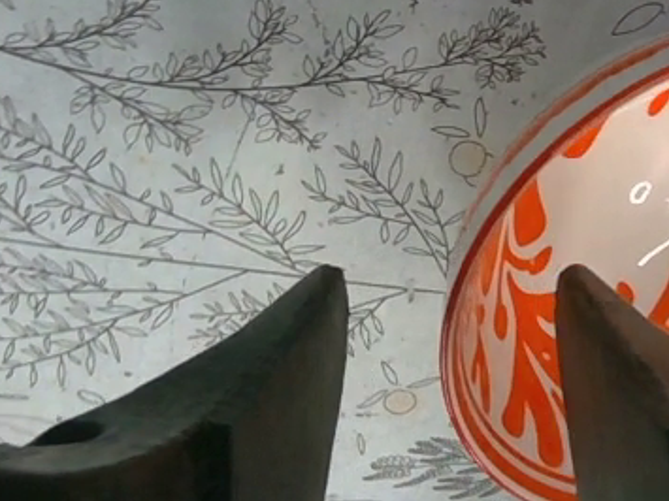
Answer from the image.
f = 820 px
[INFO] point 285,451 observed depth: 10 cm
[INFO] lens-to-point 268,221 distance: 20 cm
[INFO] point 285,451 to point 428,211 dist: 10 cm
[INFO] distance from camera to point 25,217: 19 cm
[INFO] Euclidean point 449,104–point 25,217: 10 cm
